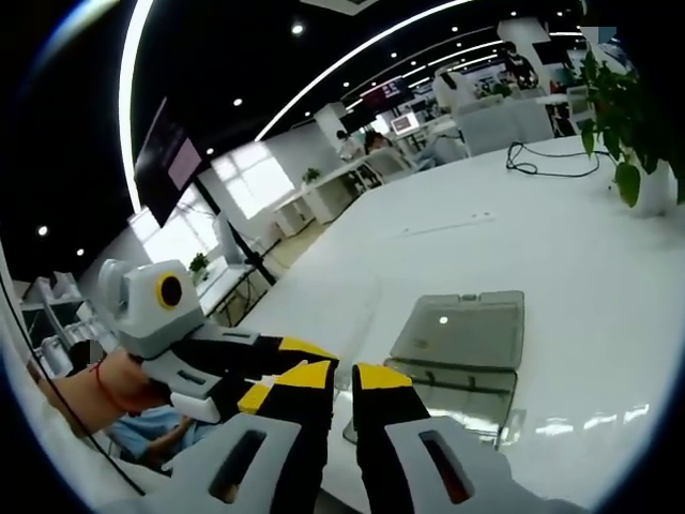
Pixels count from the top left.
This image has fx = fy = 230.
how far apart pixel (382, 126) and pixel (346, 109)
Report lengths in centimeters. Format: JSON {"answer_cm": 127.6}
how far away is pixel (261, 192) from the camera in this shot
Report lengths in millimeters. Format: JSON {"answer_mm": 5051}
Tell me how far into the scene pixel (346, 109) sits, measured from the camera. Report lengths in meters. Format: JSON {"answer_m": 5.260}
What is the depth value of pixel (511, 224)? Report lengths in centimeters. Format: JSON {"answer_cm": 37.0}
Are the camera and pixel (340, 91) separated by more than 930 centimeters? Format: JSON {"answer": false}
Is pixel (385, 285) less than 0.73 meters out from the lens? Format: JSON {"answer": true}
